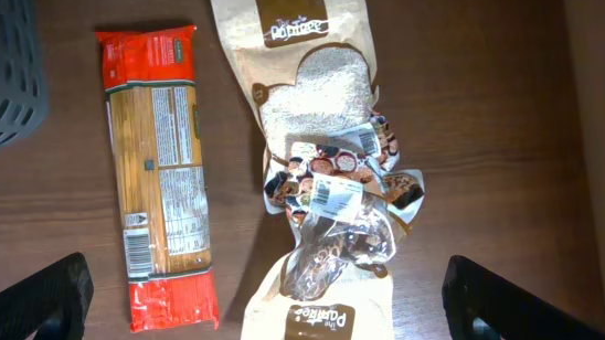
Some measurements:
The straight-line distance between the gripper tips and the pasta packet is 26 cm.
